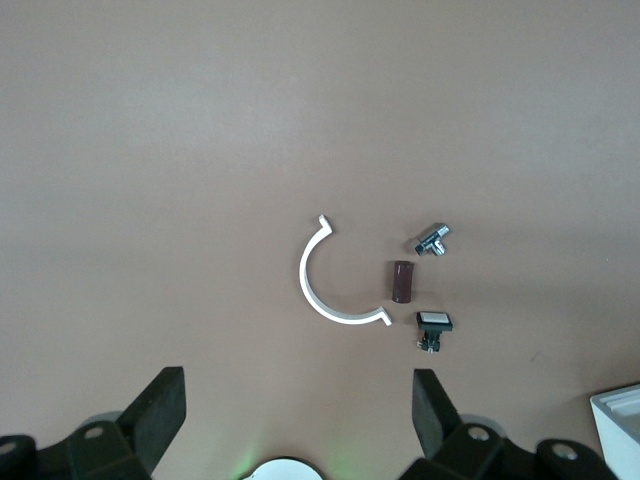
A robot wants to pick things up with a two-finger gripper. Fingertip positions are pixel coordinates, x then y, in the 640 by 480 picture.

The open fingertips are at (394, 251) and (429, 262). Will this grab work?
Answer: No

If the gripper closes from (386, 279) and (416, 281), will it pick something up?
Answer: Yes

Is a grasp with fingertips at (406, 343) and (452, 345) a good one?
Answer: Yes

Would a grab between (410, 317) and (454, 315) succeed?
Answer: Yes

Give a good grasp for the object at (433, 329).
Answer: [[409, 327], [456, 327]]

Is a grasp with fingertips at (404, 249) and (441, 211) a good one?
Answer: No

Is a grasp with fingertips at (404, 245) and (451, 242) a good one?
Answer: Yes

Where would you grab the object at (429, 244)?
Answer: [[411, 255], [449, 219]]

